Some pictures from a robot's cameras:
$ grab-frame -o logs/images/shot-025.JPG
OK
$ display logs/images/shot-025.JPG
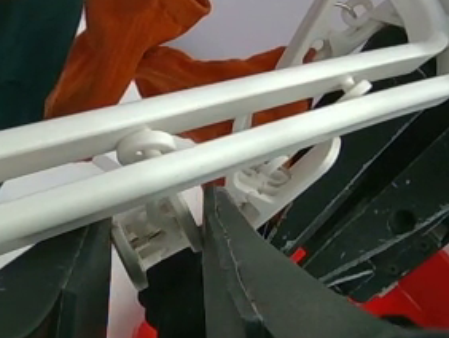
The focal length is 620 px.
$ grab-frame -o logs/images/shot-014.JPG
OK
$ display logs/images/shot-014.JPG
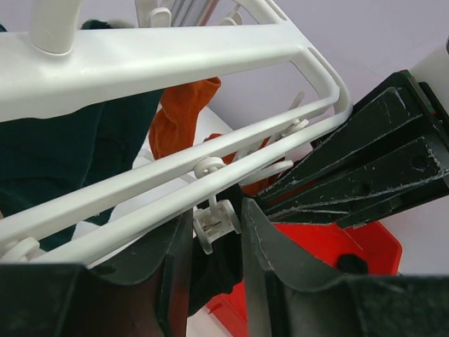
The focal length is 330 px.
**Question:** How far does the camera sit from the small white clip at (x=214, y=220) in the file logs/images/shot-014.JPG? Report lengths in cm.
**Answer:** 15.2 centimetres

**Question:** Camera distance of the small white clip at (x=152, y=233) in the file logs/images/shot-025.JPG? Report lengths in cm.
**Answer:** 15.2 centimetres

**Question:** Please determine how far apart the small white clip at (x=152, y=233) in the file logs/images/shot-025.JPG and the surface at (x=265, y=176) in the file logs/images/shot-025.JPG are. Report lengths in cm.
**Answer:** 5.8 centimetres

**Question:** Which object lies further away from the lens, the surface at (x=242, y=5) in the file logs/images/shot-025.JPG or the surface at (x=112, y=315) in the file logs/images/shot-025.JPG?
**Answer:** the surface at (x=242, y=5) in the file logs/images/shot-025.JPG

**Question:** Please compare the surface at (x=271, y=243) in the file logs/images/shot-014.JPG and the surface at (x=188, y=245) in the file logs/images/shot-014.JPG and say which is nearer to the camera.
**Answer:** the surface at (x=271, y=243) in the file logs/images/shot-014.JPG

